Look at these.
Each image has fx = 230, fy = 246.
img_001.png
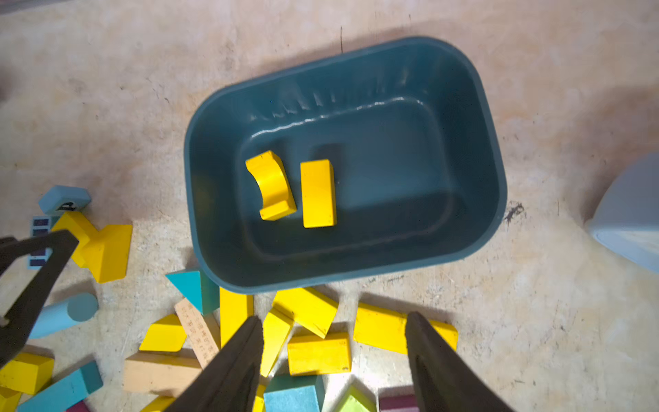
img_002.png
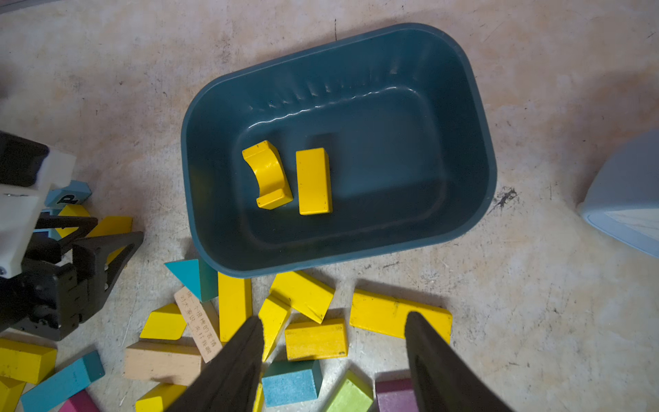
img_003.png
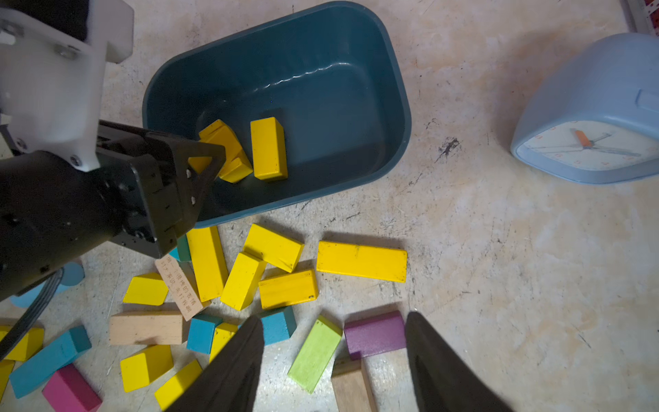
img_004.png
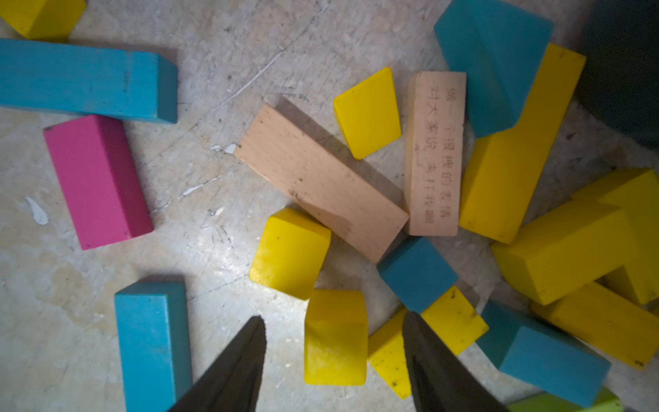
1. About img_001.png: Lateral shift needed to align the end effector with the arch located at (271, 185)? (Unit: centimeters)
6.2 centimeters to the left
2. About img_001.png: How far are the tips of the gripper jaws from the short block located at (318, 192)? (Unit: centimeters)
Approx. 13.5 centimeters
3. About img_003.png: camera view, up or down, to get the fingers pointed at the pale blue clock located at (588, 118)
Up
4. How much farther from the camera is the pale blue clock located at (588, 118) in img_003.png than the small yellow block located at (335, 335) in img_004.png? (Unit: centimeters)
5.4 centimeters
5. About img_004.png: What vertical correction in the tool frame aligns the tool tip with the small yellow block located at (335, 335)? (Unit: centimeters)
1.2 centimeters down
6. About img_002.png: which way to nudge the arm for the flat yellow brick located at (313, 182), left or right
Left
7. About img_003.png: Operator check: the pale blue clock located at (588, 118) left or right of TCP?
Right
